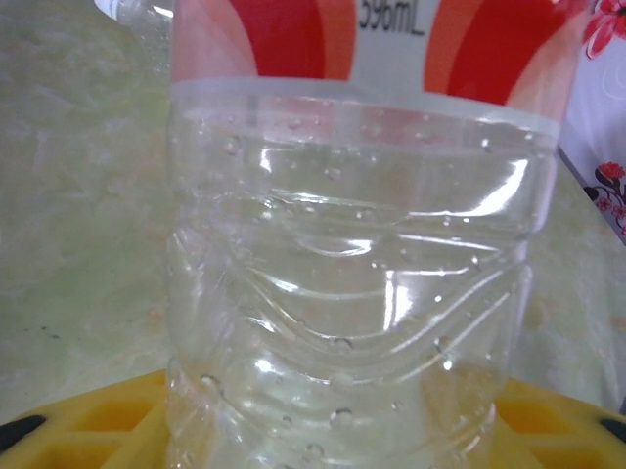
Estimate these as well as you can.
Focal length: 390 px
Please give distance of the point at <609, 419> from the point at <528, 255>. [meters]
Straight line: 0.397m.
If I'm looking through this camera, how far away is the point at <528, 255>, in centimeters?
Depth: 41.6cm.
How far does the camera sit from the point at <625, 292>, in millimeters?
The camera is 477mm from the point at <625, 292>.
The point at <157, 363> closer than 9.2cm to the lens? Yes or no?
No
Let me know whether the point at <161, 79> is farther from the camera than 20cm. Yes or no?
Yes
